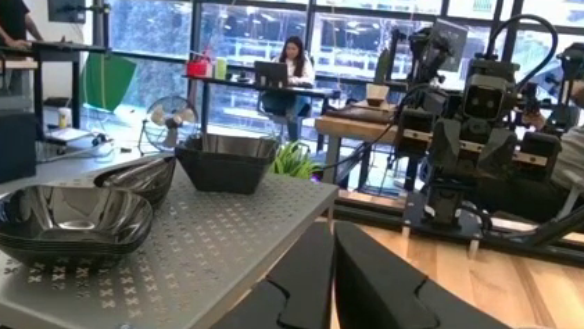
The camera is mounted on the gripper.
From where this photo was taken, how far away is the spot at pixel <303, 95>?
373.6 cm.
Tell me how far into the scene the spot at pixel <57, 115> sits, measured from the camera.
389.3 cm.
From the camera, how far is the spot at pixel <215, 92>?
450.2 cm.
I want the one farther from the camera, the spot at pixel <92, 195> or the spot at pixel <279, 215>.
The spot at pixel <279, 215>.
